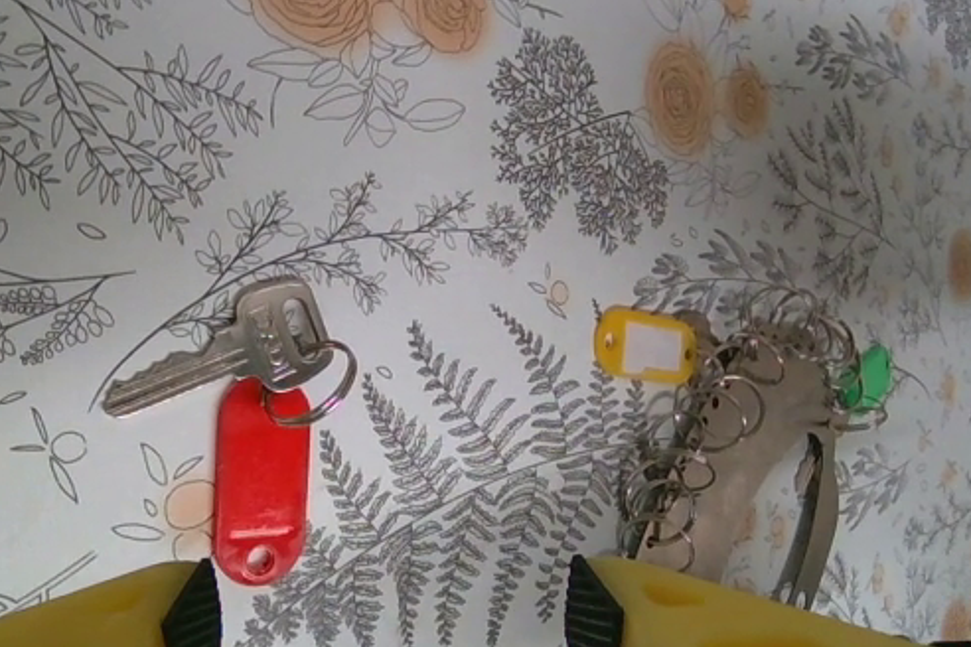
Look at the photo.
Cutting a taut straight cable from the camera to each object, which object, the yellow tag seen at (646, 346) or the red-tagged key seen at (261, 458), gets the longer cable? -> The yellow tag.
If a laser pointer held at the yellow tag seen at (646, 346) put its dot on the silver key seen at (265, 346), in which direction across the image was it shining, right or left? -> Left.
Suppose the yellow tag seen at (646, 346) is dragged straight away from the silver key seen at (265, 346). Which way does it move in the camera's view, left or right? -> Right.
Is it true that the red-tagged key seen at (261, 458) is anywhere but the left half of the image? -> No.
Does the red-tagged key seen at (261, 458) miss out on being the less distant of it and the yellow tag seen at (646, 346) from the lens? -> No.
